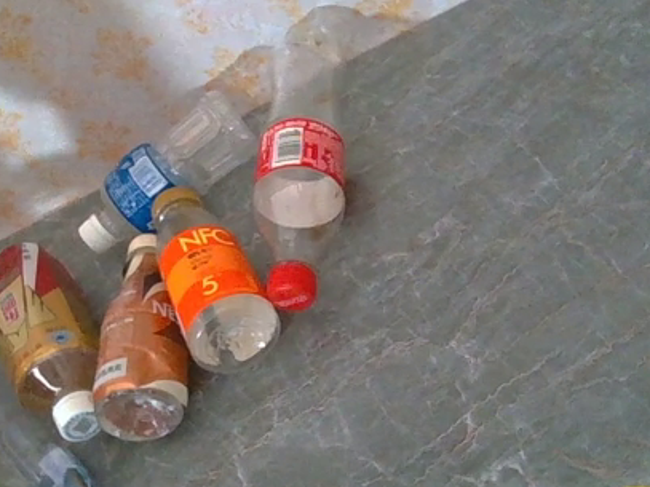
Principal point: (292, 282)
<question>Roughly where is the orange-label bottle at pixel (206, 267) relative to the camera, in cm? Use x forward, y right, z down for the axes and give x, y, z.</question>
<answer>(38.8, -5.3, -0.9)</answer>
